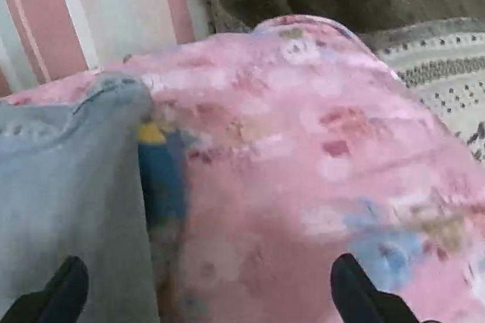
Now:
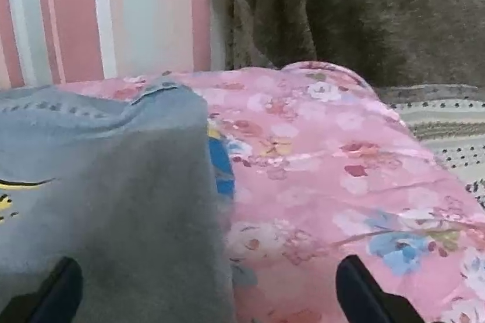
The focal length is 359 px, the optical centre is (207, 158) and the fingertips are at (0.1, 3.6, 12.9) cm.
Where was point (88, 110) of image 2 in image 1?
[33, 126]
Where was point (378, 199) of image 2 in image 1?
[363, 185]
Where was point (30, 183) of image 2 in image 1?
out of view
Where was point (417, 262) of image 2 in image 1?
[408, 272]
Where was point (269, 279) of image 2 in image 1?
[223, 313]
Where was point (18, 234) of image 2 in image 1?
out of view
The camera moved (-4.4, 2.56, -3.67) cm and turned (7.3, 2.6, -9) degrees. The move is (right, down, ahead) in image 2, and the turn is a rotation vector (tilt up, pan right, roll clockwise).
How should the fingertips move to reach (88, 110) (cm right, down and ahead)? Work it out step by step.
Same point in image 1: (33, 126)
Lens distortion: too large to triangulate
Depth ≈ 28.5 cm
Right of the camera ≈ -9.9 cm
Down from the camera ≈ -4.0 cm
From the fingertips = (right, down, depth) - fingertips = (-9.9, -4.0, 28.5) - (0.1, 3.6, 12.9) = (-10.0, -7.6, 15.6) cm
Would closing now pinch that exact spot? no
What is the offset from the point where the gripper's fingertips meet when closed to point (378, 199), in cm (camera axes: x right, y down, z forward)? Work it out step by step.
Same point in image 1: (363, 185)
Lens distortion: large, but it has little effect on this depth
Without the rotation = (363, 185) rotated by (-7.3, -2.6, 9) degrees = (338, 254)
Disparity in y = 254 - 199 = 55 px
Pixels from centre = 254 - 158 = 96 px
Depth = (focal length * move down - pixels from centre * move ahead) / disparity = (359 * 2.56 - 96 * (-3.67)) / 55 = (919.04 - (-352.32)) / 55 = 1271.36 / 55 = 23.1 cm
Right of the camera ≈ 12.0 cm
Down from the camera ≈ 2.8 cm
From the fingertips = (right, down, depth) - fingertips = (12.0, 2.8, 23.1) - (0.1, 3.6, 12.9) = (11.9, -0.8, 10.2) cm
Would closing now pinch that exact spot? no
